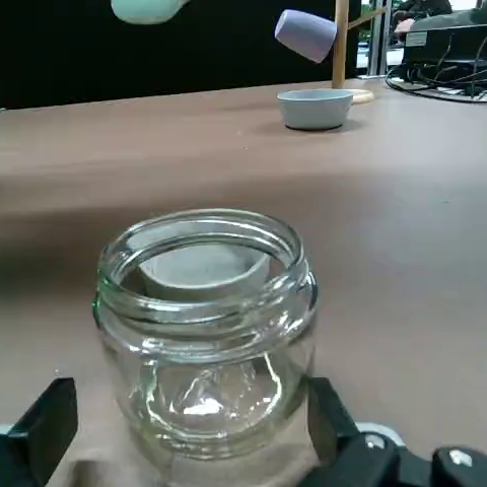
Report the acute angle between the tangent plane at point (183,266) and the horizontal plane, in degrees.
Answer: Around 20 degrees.
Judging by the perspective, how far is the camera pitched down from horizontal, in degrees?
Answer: Around 28 degrees.
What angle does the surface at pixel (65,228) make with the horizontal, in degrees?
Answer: Around 0 degrees.
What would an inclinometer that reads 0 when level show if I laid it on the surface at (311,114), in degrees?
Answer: Around 81 degrees.
